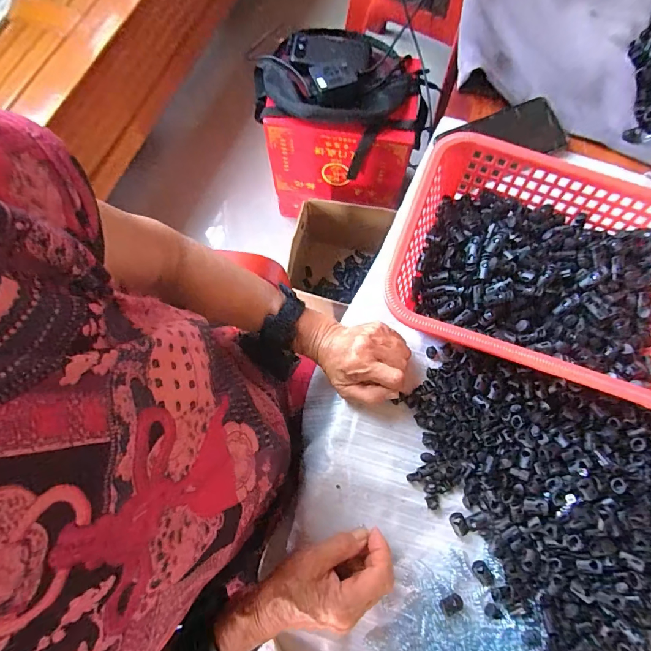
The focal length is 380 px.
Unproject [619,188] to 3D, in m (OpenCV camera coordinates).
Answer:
(0.293, -0.134, 0.383)

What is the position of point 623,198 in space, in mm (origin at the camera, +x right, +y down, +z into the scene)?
(301, -126, 387)

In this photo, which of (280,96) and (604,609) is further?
(280,96)

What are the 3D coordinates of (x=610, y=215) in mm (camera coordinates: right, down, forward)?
(302, -114, 405)

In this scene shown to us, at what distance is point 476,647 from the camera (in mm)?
312

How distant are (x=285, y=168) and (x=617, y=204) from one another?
2.091 ft

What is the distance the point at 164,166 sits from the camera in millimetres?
1080

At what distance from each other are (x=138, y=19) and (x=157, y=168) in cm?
34.0

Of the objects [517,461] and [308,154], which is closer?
[517,461]

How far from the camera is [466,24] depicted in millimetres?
533

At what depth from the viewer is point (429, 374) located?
40.3cm

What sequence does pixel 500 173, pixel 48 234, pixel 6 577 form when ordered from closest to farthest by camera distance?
pixel 6 577 < pixel 48 234 < pixel 500 173

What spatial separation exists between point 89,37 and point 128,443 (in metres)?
0.87

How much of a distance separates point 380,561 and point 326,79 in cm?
75.2

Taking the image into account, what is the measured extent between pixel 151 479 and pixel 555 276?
1.292ft

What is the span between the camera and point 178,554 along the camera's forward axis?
235mm

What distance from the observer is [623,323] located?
364 millimetres

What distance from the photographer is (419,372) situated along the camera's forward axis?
405mm

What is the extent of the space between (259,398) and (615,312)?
0.37 metres

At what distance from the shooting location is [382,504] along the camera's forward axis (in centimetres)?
36.0

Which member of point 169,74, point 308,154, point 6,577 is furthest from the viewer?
point 169,74

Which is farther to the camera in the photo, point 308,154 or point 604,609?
point 308,154

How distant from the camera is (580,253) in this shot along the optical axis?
1.293 ft
